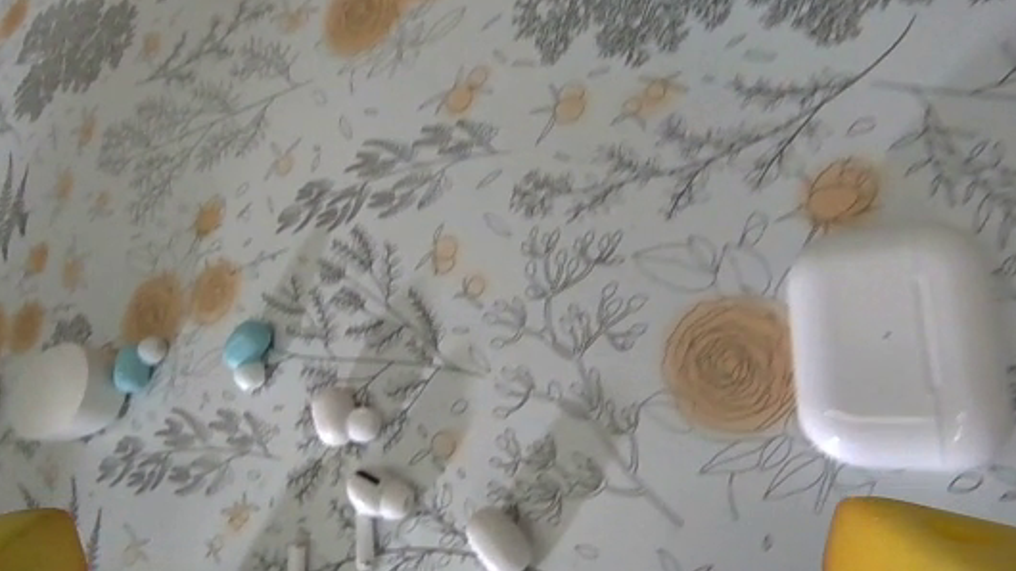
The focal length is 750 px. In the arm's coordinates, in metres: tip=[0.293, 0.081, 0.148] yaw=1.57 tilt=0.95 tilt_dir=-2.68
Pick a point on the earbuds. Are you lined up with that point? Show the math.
Earbuds: at (380, 493)
Going straight down, the gripper lands at: (717, 542)
Gap right in the image ≈ -0.103 m
Gap up in the image ≈ 0.017 m
Image right, in the arm's axes = (cos(yaw), sin(yaw)) = (cos(1.57), sin(1.57)) = (0.001, 1.000)
Image up, in the arm's axes = (-sin(yaw), cos(yaw)) = (-1.000, 0.001)
Move = gap right × image right + gap up × image up = -0.103 × (0.001, 1.000) + 0.017 × (-1.000, 0.001) = (-0.017, -0.103) m
Target = tip + move = (0.293, 0.081) + (-0.017, -0.103) = (0.276, -0.022) m
Length of the move = √((-0.017)² + (-0.103)²) = 0.104 m
Lined up (within 0.02 m)? 0.104 ≥ 0.02, so no
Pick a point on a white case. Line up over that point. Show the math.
White case: at (896, 343)
Going straight down, the gripper lands at: (717, 542)
Gap right in the image ≈ 0.052 m
Gap up in the image ≈ 0.042 m
Image right, in the arm's axes = (cos(yaw), sin(yaw)) = (cos(1.57), sin(1.57)) = (0.001, 1.000)
Image up, in the arm's axes = (-sin(yaw), cos(yaw)) = (-1.000, 0.001)
Move = gap right × image right + gap up × image up = 0.052 × (0.001, 1.000) + 0.042 × (-1.000, 0.001) = (-0.042, 0.052) m
Target = tip + move = (0.293, 0.081) + (-0.042, 0.052) = (0.251, 0.133) m
Length of the move = √((-0.042)² + 0.052²) = 0.067 m
Lined up to begin with (within 0.02 m)? 0.067 ≥ 0.02, so no
